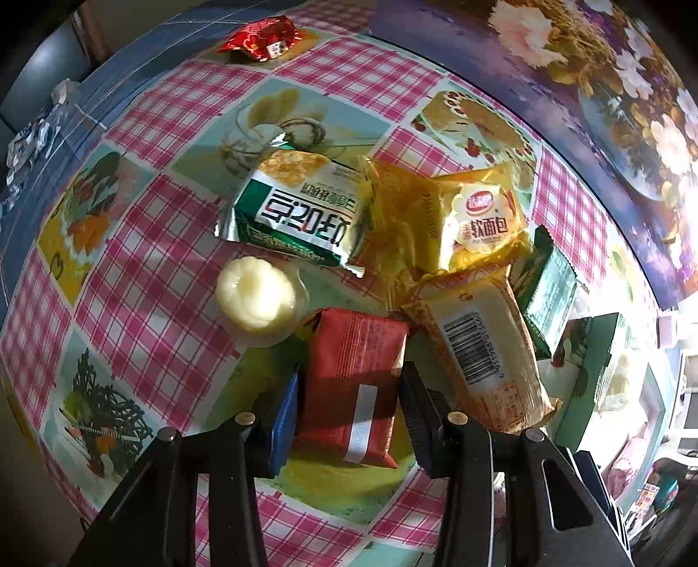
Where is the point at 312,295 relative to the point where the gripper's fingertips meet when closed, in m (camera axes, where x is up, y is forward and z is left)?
(0.037, 0.007, 0.018)

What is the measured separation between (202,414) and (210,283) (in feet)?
0.24

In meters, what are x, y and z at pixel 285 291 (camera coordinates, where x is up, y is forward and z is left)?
(0.003, 0.116, 0.028)

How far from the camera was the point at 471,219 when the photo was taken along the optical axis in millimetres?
116

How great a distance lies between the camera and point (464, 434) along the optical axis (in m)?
0.07

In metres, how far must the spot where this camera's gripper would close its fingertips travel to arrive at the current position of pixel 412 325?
0.04

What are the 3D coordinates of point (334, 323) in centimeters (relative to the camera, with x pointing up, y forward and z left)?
(-1.0, 11.1, 0.5)

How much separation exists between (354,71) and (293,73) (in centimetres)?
5.4

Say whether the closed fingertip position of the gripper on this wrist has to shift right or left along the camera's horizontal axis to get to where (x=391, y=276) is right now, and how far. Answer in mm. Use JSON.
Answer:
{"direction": "right", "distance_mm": 22}

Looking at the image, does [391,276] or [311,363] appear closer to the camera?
[311,363]

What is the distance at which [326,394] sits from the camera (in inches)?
4.09

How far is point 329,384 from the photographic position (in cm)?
10.5

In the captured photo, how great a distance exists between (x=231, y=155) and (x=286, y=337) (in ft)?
0.41

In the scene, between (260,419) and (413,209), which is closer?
(260,419)

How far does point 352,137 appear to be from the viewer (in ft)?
0.52

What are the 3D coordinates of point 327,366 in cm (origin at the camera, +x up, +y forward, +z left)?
(-2.7, 10.7, 0.8)

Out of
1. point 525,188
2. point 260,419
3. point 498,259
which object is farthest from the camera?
point 525,188

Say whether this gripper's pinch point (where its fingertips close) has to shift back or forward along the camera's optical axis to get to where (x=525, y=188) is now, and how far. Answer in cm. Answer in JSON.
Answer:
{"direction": "forward", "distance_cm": 4.1}

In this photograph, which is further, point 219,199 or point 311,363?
point 219,199

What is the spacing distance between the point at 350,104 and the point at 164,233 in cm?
16.1

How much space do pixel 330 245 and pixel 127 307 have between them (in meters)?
0.13

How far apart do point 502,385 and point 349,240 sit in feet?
0.33

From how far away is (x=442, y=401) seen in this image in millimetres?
86

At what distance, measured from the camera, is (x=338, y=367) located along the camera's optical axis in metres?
0.11

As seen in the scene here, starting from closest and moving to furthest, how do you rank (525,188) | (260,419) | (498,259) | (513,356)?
(260,419), (513,356), (498,259), (525,188)

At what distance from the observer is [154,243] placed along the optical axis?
0.13 m

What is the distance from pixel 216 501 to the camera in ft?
0.14
